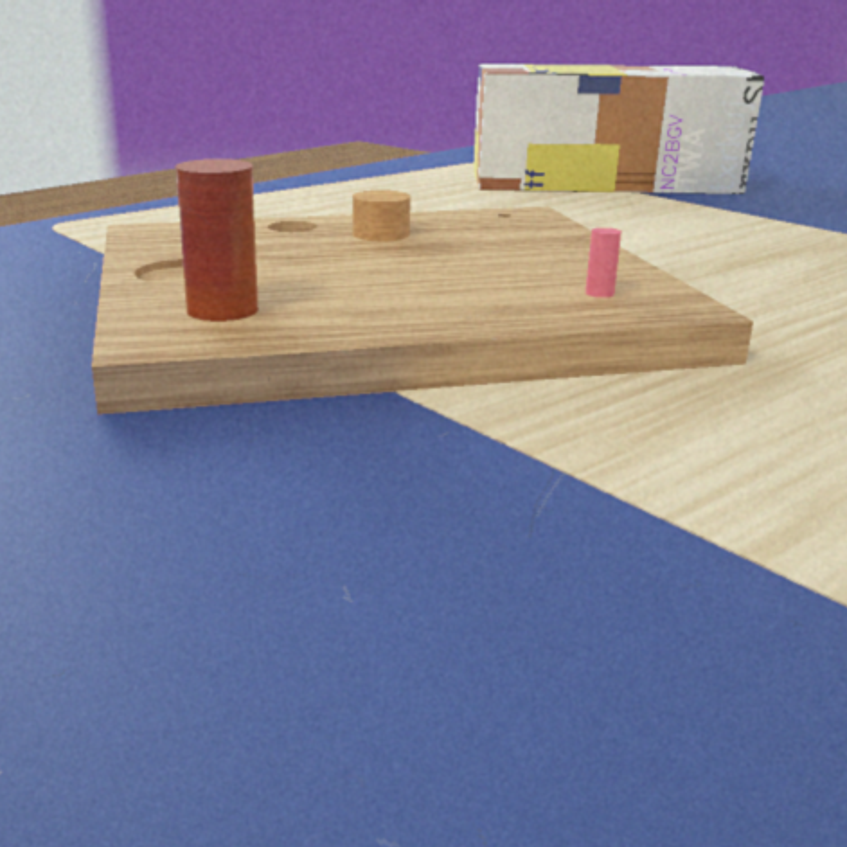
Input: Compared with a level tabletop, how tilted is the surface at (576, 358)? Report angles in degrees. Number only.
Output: 90
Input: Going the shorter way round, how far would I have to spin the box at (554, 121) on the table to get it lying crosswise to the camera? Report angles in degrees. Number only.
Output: 0
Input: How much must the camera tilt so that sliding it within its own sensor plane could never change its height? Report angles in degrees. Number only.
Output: 65
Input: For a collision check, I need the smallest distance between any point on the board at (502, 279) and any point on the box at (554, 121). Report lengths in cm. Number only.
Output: 10.7
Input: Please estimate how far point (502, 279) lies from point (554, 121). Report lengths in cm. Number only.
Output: 23.6
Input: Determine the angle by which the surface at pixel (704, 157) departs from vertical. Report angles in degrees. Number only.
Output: 0
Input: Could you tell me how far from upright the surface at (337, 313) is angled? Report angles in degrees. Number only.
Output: 90
